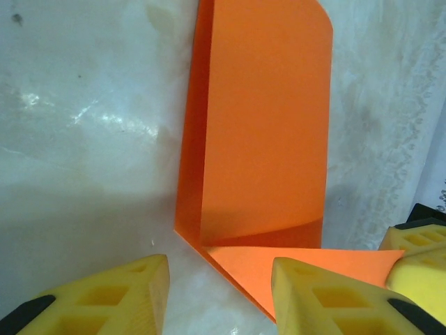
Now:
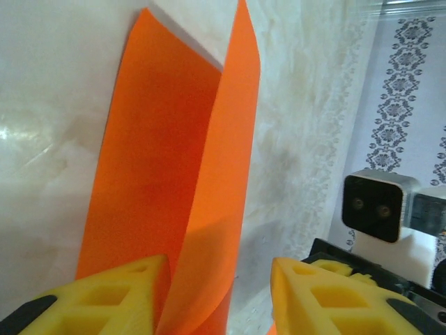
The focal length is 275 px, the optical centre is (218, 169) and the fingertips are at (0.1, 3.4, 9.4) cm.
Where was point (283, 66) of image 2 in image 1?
[371, 13]
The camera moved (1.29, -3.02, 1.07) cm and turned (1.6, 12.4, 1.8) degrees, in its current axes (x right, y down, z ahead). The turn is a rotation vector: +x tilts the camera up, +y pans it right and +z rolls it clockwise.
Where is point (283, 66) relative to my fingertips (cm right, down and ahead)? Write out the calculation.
In image 1: (371, 13)
Lens distortion: small
Without the rotation = (371, 13) rotated by (-1.6, -12.4, -1.8) degrees = (295, 32)
Disparity in y = 32 - 66 = -34 px
Pixels from centre = 32 - 169 = -137 px
Depth = (focal length × move down - pixels from centre × move ahead) / disparity = (275 × (-3.02) - (-137) × 1.07) / (-34) = (-830.5 - (-146.59)) / (-34) = -683.91 / (-34) = 20.1 cm
Right of the camera = (x - centre x) × depth / focal length = (283 - 218) × 20.1 / 275 = 4.8 cm
Down from the camera = (y - centre y) × depth / focal length = (66 - 169) × 20.1 / 275 = -7.5 cm
From the fingertips = (right, down, depth) - fingertips = (4.8, -7.5, 20.1) - (0.1, 3.4, 9.4) = (4.7, -10.9, 10.7) cm
Between the fingers? no
